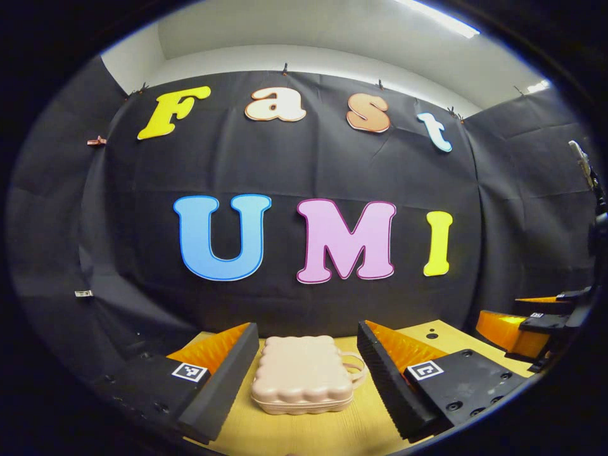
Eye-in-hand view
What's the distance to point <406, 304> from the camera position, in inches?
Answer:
25.9 inches
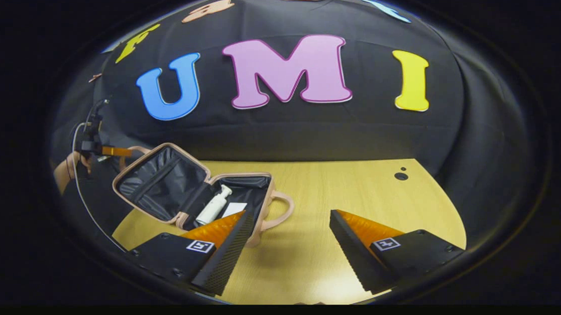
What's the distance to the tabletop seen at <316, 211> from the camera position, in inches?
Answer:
16.0 inches
